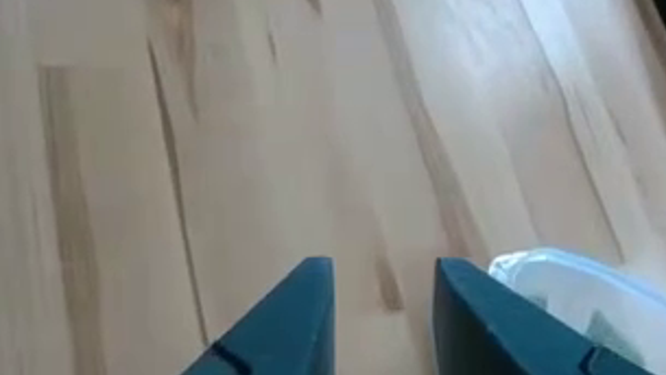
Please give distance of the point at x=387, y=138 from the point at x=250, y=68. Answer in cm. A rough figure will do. approx. 7 cm
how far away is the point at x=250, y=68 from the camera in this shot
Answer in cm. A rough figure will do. approx. 30 cm
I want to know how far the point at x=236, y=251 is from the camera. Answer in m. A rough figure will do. approx. 0.27 m
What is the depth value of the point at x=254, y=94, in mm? approx. 300 mm
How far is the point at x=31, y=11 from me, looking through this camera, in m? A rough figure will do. approx. 0.27 m
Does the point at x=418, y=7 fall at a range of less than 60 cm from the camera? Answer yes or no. yes
